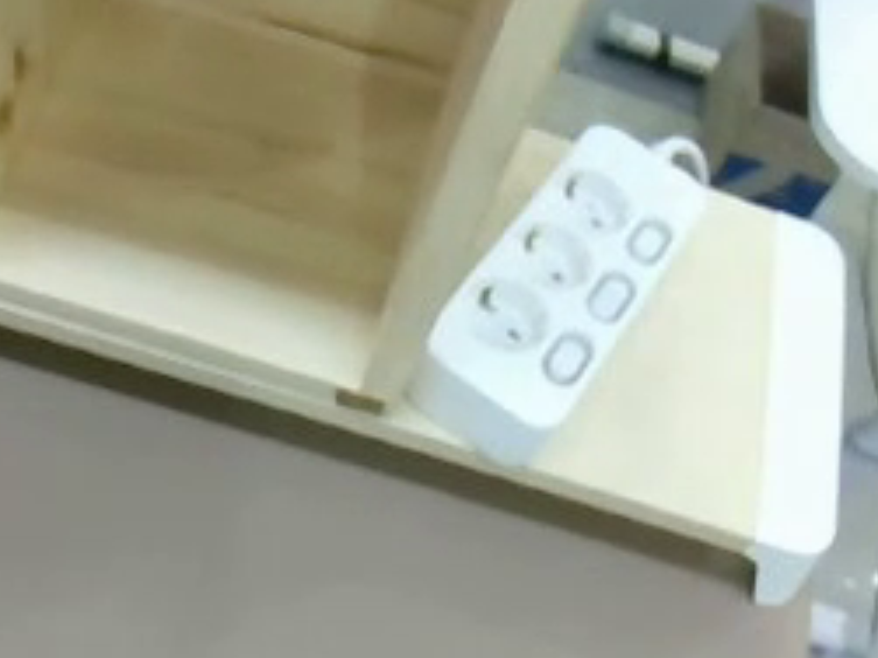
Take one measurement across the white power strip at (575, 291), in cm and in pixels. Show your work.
Real size ≈ 6.9 cm
Endpoints: (502, 241), (626, 326)
Size in pixels = sqrt((626 - 502)^2 + (326 - 241)^2) = 150 px
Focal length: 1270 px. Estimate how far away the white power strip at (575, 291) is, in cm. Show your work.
Depth = focal length * real size / size in pixels = 1270 * 6.9 / 150 = 58.4 cm
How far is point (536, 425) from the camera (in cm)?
51.3
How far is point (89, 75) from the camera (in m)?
0.58
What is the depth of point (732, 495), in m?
0.56
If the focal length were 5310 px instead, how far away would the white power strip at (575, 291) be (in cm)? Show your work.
Depth = focal length * real size / size in pixels = 5310 * 6.9 / 150 = 244.3 cm
